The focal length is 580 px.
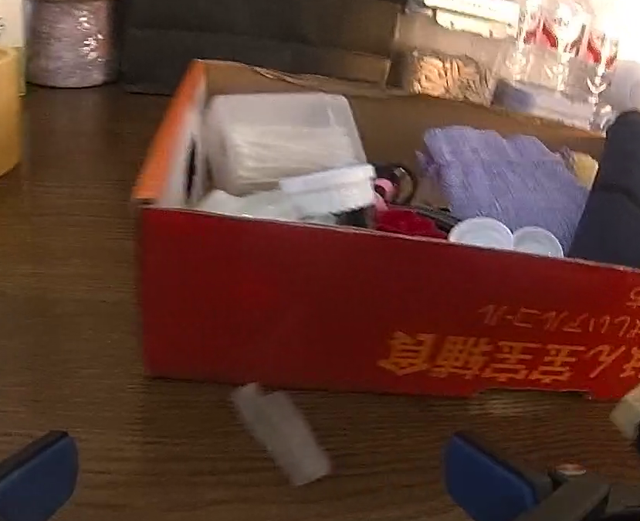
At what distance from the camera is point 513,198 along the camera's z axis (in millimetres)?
289

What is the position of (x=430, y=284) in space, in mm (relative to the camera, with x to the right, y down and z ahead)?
(36, 8, 188)

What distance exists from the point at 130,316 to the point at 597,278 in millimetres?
188

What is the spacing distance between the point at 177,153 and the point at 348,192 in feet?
0.238

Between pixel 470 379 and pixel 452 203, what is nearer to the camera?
pixel 470 379

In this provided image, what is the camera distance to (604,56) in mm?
638

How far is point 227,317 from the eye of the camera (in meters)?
0.189

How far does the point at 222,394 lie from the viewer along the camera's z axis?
0.205 meters

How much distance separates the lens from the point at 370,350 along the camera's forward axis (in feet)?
0.664

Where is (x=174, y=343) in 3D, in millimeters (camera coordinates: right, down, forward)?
(-50, 29, 194)

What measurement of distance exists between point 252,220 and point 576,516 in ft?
0.401

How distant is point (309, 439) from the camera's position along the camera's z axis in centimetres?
19.0

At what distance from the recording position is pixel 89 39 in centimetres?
50.9

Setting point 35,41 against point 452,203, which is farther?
point 35,41

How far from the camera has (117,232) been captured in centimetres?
29.5

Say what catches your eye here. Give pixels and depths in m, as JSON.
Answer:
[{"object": "eraser", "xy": [628, 403], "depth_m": 0.168}, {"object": "box", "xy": [344, 335], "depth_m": 0.198}]

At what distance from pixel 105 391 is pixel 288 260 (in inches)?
3.33

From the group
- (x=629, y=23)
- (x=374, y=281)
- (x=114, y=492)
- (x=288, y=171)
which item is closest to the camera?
(x=114, y=492)
